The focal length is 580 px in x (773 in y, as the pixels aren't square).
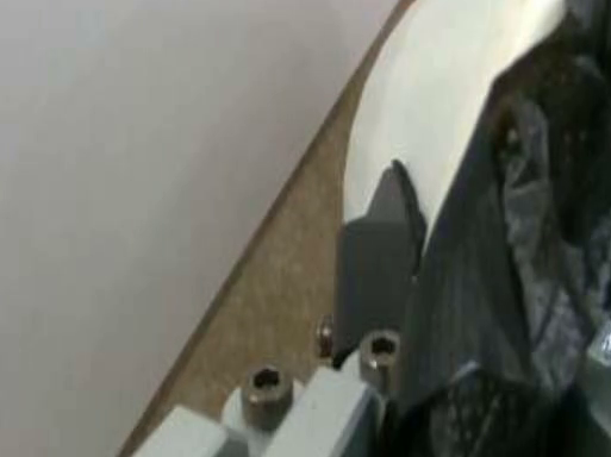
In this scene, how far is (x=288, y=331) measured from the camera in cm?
43.4

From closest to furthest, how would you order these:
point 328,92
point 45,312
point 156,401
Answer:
point 45,312 < point 156,401 < point 328,92

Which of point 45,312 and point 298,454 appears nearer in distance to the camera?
point 298,454

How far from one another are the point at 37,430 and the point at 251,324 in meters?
0.159

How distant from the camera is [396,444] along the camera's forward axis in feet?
0.303

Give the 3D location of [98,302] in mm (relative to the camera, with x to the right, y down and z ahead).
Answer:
(-113, 30, 335)

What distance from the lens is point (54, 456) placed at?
13.23 inches

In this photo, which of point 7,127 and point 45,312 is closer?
point 7,127

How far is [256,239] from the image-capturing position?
462 millimetres

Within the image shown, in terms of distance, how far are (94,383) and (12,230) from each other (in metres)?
0.095

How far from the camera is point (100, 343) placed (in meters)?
0.344

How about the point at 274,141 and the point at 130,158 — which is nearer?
the point at 130,158

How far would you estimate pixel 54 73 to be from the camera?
27.8 centimetres

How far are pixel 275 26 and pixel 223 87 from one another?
57mm

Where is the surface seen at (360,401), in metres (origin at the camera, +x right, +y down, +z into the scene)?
(0.009, 0.021, 0.096)

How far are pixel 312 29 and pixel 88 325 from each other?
0.228 metres

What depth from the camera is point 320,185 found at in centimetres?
48.9

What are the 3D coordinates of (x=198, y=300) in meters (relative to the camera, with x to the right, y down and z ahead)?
(-0.072, 0.037, 0.412)

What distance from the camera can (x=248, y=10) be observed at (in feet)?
1.247

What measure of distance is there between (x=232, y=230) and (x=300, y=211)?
73 millimetres

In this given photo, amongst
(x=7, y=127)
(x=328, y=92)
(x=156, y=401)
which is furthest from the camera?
(x=328, y=92)

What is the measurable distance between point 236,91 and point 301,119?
8.6cm

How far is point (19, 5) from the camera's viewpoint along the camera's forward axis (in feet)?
0.844
